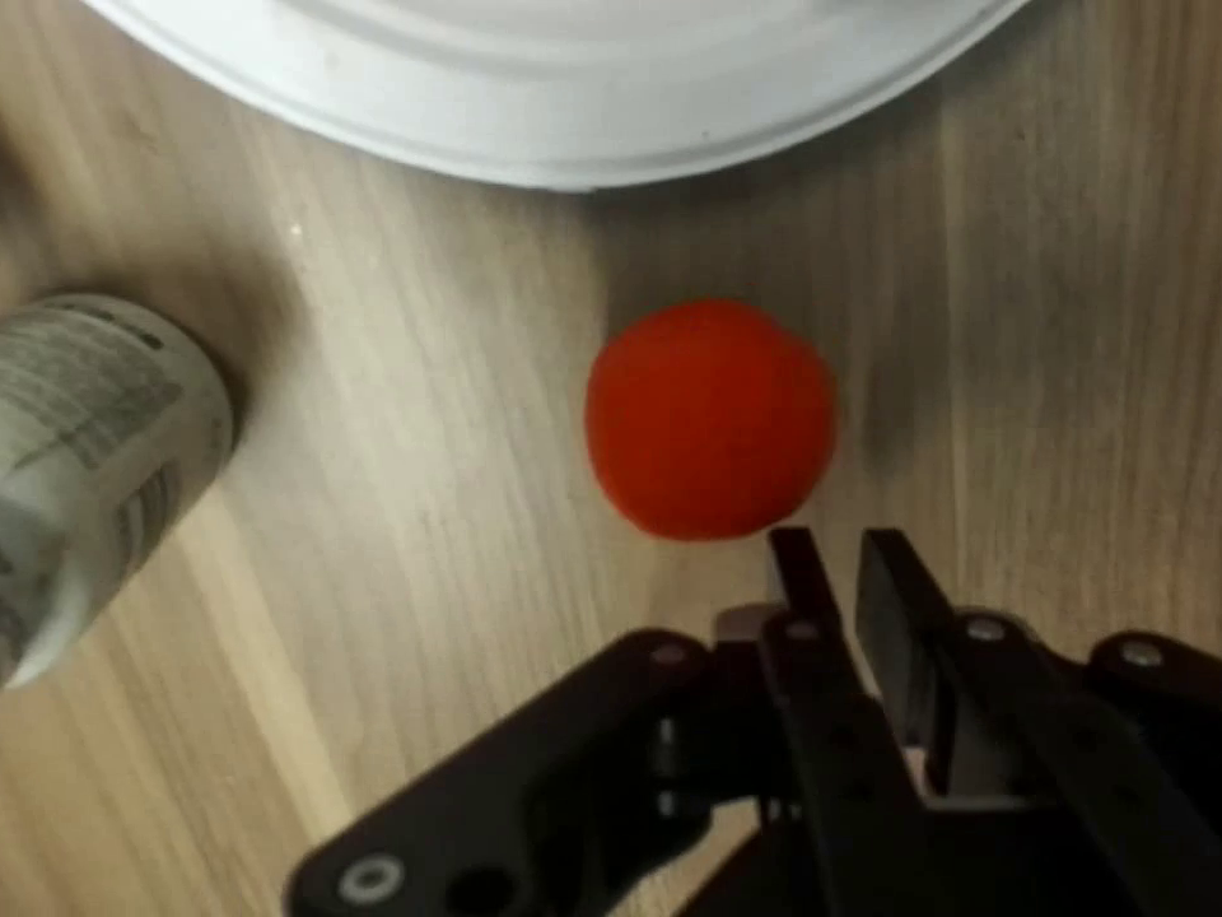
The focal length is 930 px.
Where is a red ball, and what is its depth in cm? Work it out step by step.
Pixel: (709, 419)
Opposite edges: (584, 419), (836, 419)
Size in pixels = 836 − 584 = 252 px
Physical size ≈ 4.1 cm
Distance = focal length × physical size / size in pixels = 930 × 4.1 / 252 = 15.1 cm
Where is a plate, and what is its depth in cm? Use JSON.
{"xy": [567, 126], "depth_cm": 15.0}
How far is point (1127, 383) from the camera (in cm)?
20.0
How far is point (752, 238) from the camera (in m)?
0.180
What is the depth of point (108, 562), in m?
0.135
